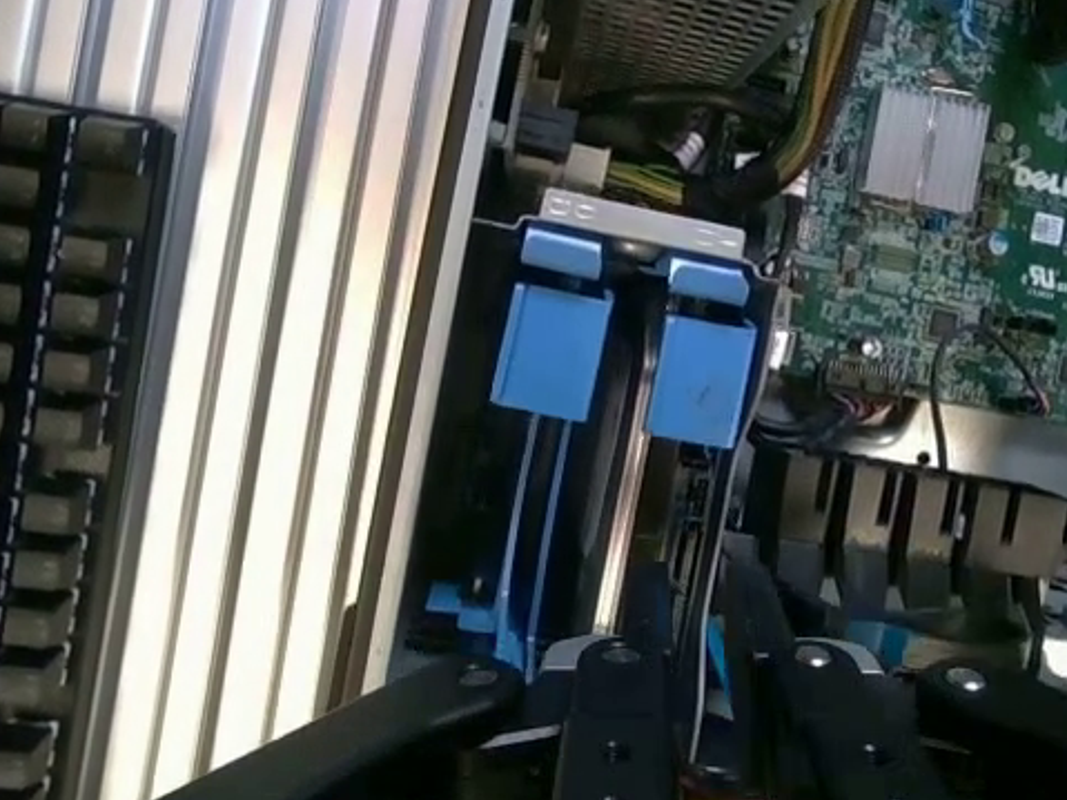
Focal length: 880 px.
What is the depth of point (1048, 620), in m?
0.288
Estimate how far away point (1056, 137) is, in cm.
34.8
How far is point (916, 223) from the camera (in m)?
0.341
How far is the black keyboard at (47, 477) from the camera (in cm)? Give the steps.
Physical span ≈ 24.1 cm
Edge pixels: (47, 105), (47, 798)
Apparent span = 798 − 105 = 693 px
Distance = focal length × physical span / apparent span = 880 × 24.1 / 693 = 30.6 cm
